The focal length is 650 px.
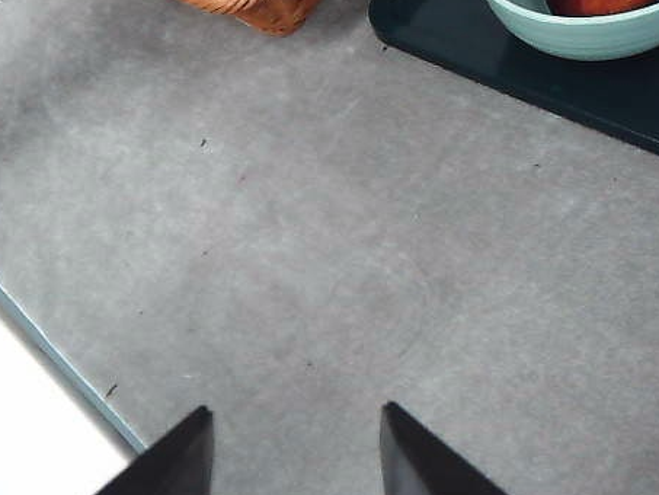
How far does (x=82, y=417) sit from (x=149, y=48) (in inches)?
10.14

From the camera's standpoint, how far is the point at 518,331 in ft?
0.950

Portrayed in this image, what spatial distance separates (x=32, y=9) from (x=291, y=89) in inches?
11.08

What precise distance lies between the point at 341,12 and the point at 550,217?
0.190 metres

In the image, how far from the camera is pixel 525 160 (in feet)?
1.058

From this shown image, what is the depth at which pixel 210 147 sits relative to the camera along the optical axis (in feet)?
1.317

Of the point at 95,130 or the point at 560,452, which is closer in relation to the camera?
the point at 560,452

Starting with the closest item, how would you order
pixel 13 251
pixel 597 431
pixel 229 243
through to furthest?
pixel 597 431 → pixel 229 243 → pixel 13 251

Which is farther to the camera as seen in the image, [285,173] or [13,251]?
[13,251]

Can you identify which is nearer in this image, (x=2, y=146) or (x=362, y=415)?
(x=362, y=415)

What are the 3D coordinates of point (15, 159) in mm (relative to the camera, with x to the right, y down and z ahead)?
(-227, -64, 466)

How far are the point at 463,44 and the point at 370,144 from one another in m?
0.073

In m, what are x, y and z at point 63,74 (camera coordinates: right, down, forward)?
(-0.198, -0.129, 0.485)

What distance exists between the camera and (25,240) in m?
0.427

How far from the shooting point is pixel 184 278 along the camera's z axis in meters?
0.367

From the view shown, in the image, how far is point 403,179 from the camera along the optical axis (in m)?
0.342

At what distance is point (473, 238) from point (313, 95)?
136 mm

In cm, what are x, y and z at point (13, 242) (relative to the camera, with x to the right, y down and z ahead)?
(-21.1, -0.3, 43.0)

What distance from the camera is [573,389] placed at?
0.272 m

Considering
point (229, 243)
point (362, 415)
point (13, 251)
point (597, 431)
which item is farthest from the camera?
point (13, 251)

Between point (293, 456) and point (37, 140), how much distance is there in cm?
30.7

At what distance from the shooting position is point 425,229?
326mm

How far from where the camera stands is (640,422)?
0.849 ft
